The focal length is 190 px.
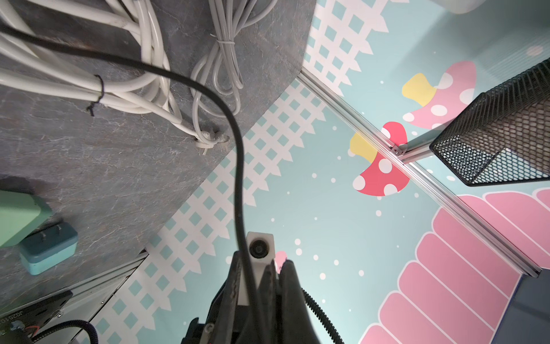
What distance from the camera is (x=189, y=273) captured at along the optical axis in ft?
1.859

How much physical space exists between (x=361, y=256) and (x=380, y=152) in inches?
12.94

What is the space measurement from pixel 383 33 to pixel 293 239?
545 millimetres

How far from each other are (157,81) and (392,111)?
0.583 meters

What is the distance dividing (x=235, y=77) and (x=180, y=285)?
1.900ft

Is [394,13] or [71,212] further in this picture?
[394,13]

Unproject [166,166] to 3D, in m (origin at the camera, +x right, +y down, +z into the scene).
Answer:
(-0.205, 0.000, 0.352)

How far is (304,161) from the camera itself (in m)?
0.648

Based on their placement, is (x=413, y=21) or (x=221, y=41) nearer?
(x=221, y=41)

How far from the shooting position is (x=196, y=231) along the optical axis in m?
0.589

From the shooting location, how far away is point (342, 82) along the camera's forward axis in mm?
608

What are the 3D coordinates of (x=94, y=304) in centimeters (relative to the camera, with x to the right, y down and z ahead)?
(-45.6, 31.9, 47.7)

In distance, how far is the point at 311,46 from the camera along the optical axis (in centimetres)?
58.5

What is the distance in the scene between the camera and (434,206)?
2.082ft

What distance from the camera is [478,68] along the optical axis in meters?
0.346

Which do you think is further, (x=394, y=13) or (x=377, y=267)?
(x=377, y=267)

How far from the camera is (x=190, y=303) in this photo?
55.2 centimetres

